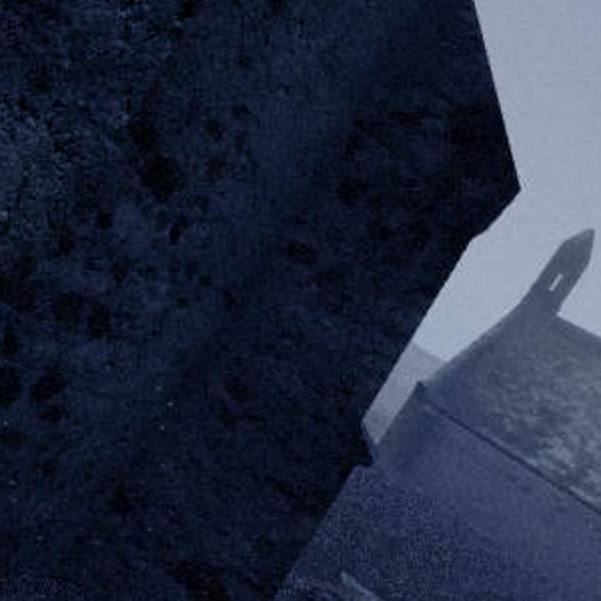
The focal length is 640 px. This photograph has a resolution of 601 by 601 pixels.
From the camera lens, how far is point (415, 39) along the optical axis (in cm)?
429

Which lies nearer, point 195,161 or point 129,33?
point 129,33

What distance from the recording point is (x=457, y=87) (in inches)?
168

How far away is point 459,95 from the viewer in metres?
4.25

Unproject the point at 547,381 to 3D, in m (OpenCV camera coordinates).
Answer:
(9.47, 3.25, 27.70)

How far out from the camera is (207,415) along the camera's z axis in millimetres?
4253

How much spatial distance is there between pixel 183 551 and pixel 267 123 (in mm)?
2788

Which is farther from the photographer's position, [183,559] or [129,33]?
[183,559]

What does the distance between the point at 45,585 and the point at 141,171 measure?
2.65m

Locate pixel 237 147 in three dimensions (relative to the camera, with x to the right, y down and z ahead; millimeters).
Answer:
(-355, -819, 3441)

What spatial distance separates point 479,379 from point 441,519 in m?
9.85

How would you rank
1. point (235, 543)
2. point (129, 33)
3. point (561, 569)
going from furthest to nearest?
point (561, 569) > point (235, 543) > point (129, 33)

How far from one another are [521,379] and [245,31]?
86.4 feet

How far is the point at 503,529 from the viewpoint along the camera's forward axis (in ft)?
78.5

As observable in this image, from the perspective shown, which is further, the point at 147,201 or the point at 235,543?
the point at 235,543

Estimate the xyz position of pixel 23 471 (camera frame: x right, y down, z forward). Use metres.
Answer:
(-1.53, 0.95, 3.31)

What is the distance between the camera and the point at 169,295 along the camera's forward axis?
360 centimetres

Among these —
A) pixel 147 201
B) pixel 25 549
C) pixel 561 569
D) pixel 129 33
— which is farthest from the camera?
pixel 561 569

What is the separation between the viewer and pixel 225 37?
296 cm

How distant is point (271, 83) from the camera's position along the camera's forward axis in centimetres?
341

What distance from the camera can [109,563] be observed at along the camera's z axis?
4.21m

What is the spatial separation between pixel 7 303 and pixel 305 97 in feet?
8.89

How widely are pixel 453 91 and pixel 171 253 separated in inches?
82.8
